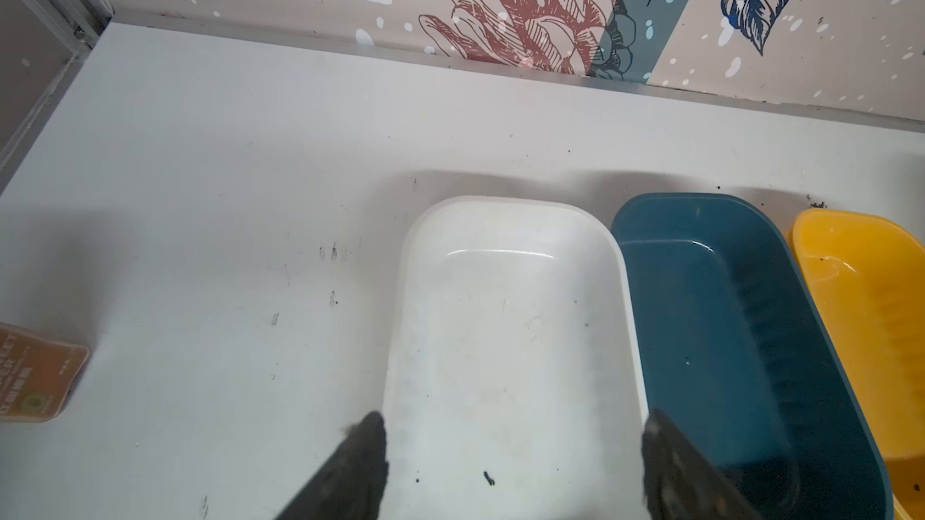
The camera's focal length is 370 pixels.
How far apart sideways are the gripper tips and the dark teal plastic tub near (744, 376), and in what direction?
right by 20.4 cm
you're the gripper. is the white oblong plastic box near (517, 398) less than 10 cm from your fingertips?
no
